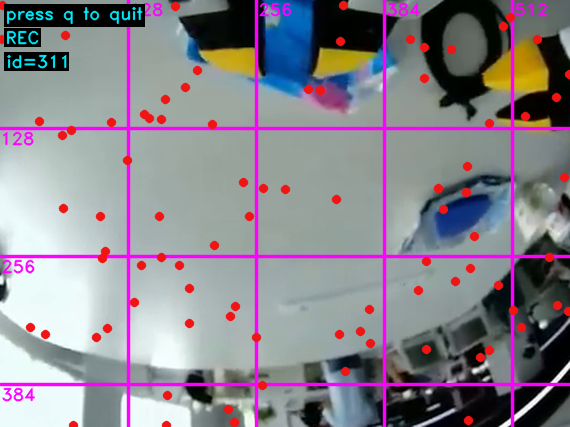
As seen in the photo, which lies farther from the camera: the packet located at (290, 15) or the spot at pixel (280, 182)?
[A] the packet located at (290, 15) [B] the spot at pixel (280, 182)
[B] the spot at pixel (280, 182)
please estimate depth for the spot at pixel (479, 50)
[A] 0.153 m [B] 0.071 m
[A] 0.153 m
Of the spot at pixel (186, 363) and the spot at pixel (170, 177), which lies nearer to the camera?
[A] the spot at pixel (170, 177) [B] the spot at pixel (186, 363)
[A] the spot at pixel (170, 177)
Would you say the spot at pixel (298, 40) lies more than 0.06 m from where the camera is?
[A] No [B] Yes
[B] Yes
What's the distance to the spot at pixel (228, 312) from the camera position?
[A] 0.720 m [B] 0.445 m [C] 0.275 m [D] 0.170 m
[B] 0.445 m
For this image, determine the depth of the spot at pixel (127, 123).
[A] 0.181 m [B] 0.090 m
[A] 0.181 m
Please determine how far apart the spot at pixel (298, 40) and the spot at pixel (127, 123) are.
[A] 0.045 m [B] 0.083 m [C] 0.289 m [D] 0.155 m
[D] 0.155 m
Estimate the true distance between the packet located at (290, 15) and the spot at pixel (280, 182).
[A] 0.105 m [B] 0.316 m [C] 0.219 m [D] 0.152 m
[D] 0.152 m
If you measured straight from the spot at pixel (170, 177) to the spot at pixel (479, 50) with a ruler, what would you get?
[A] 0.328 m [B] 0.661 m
[A] 0.328 m
